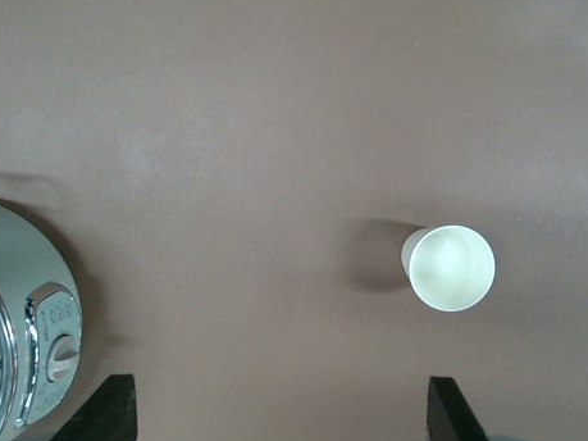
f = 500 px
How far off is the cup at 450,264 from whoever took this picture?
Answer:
approx. 0.46 meters
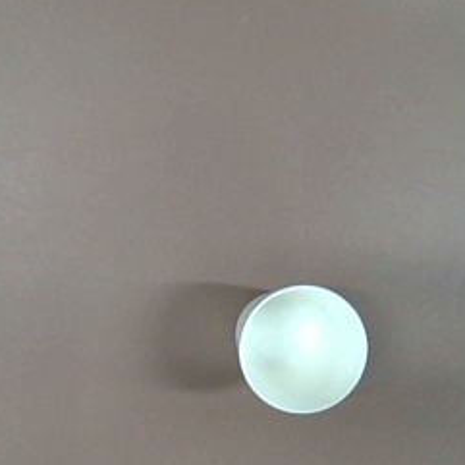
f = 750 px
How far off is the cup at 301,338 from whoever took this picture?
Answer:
approx. 0.47 meters
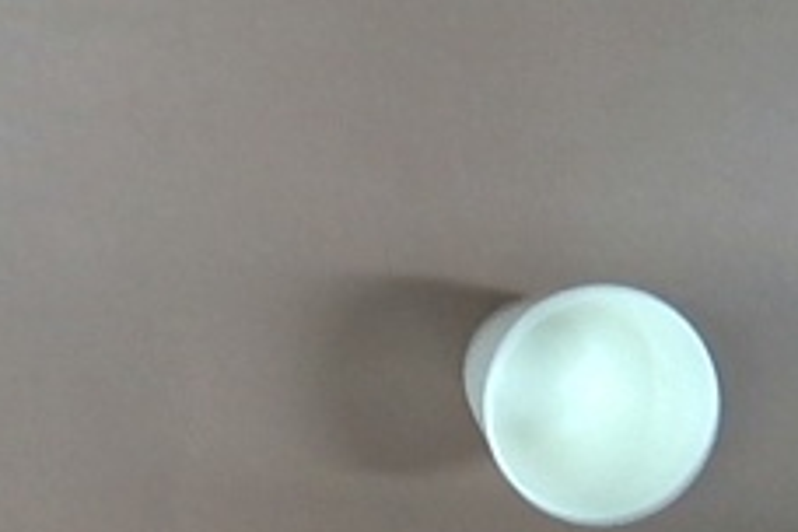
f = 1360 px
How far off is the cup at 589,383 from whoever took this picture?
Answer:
approx. 0.46 meters
